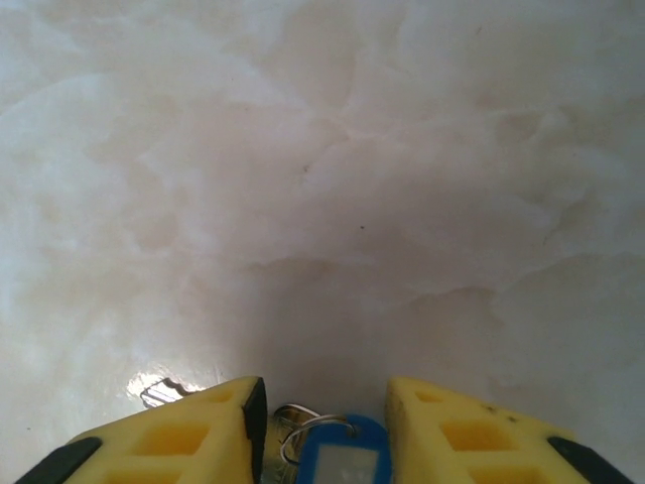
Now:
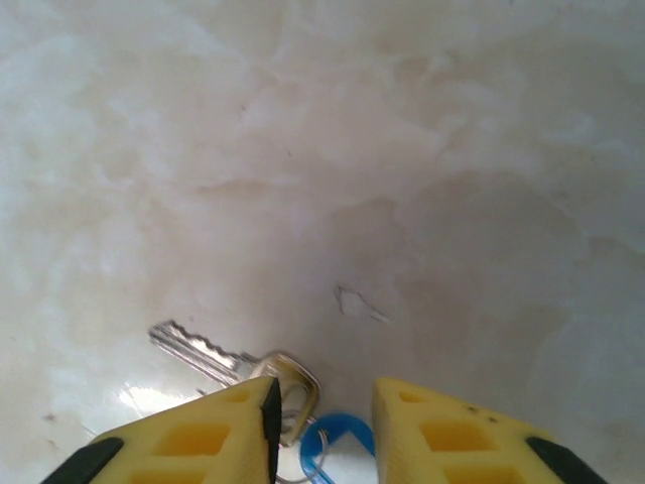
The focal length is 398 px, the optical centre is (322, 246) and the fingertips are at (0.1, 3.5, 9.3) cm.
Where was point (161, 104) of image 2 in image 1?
[205, 161]
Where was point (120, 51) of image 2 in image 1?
[155, 95]
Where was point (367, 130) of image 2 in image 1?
[460, 203]
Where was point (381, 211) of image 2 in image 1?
[475, 302]
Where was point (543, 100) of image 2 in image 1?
out of view
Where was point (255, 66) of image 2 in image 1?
[321, 118]
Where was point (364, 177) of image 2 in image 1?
[455, 261]
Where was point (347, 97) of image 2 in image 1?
[435, 161]
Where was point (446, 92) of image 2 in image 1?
[561, 159]
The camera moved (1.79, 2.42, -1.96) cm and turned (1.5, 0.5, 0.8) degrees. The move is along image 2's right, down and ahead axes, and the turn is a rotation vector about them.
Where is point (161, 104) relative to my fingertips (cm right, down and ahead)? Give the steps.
Match in image 1: (205, 161)
Lens distortion: small
Corrected for the turn = (205, 161) rotated by (-1.5, -0.5, -0.8) degrees = (201, 173)
Disparity in y = 173 - 104 = 69 px
Pixels from centre = 173 - 246 = -73 px
Depth = (focal length × move down - pixels from centre × move ahead) / disparity = (398 × 2.42 - (-73) × (-1.96)) / 69 = (963.16 - 143.08) / 69 = 820.08 / 69 = 11.9 cm
Right of the camera = (x - centre x) × depth / focal length = (161 - 322) × 11.9 / 398 = -4.8 cm
Down from the camera = (y - centre y) × depth / focal length = (104 - 246) × 11.9 / 398 = -4.2 cm
Offset = (right, down, depth) - fingertips = (-4.8, -4.2, 11.9) - (0.1, 3.5, 9.3) = (-4.9, -7.7, 2.6) cm
Between the fingers? no
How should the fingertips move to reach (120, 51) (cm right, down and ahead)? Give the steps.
Match in image 1: (155, 95)
Lens distortion: small
Corrected for the turn = (155, 95) rotated by (-1.5, -0.5, -0.8) degrees = (150, 109)
Disparity in y = 109 - 51 = 58 px
Pixels from centre = 109 - 246 = -137 px
Depth = (focal length × move down - pixels from centre × move ahead) / disparity = (398 × 2.42 - (-137) × (-1.96)) / 58 = (963.16 - 268.52) / 58 = 694.64 / 58 = 12.0 cm
Right of the camera = (x - centre x) × depth / focal length = (120 - 322) × 12.0 / 398 = -6.1 cm
Down from the camera = (y - centre y) × depth / focal length = (51 - 246) × 12.0 / 398 = -5.9 cm
Offset = (right, down, depth) - fingertips = (-6.1, -5.9, 12.0) - (0.1, 3.5, 9.3) = (-6.2, -9.4, 2.7) cm
Between the fingers? no
